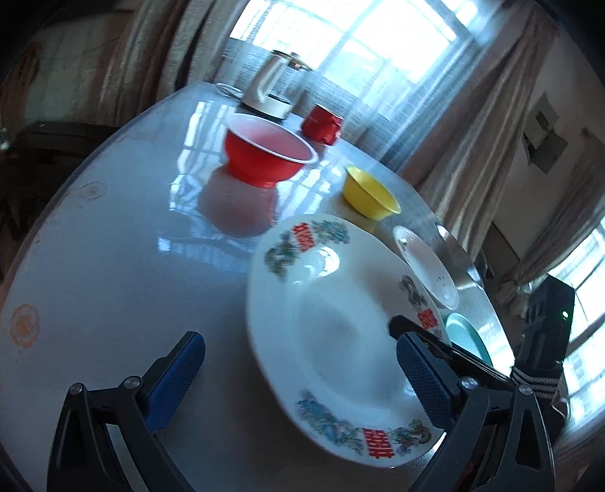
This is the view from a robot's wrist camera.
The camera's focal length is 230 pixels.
Input: How far does the camera sit from the red mug at (321, 123)? Use millimeters.
Output: 464mm from the camera.
Input: How far does the camera sit from the red bowl at (269, 155)? Use millimeters.
Output: 195mm from the camera.
Input: How far does the camera sit from pixel (420, 343)? Use millimeters.
Output: 90mm from the camera.
Input: How far does the camera sit from pixel (249, 260)? Use millimeters.
Output: 172mm from the camera.
